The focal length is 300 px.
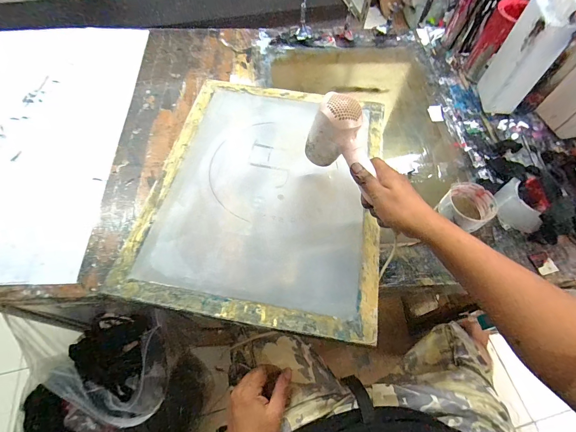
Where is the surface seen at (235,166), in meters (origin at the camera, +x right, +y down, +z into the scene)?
(-0.100, -0.095, 0.564)

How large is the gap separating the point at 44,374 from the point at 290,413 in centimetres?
41.9

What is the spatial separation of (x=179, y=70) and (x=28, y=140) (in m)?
0.372

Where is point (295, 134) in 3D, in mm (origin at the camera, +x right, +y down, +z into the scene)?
(16, -169, 613)

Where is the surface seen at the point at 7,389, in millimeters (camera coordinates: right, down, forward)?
(-1070, 660, 1127)

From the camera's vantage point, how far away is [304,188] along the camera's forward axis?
0.548 meters

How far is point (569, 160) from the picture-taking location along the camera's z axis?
600mm

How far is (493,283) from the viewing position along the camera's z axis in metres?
0.346

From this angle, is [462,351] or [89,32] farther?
[89,32]

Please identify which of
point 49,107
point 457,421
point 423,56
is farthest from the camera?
point 423,56

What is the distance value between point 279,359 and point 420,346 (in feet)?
1.203

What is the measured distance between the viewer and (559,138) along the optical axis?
0.636m

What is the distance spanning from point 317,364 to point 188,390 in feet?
2.240

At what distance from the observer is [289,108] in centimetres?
64.8

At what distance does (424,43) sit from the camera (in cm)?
83.0

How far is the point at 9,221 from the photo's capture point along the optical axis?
0.538m

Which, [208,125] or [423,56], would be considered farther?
[423,56]

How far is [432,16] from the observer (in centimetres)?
201.1

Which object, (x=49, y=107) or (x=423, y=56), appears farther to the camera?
(x=423, y=56)

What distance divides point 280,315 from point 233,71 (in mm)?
622

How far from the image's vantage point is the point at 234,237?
1.640 feet

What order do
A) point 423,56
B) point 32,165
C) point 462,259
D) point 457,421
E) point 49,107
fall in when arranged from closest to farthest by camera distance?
point 462,259 < point 457,421 < point 32,165 < point 49,107 < point 423,56

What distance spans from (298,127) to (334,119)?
0.209 m
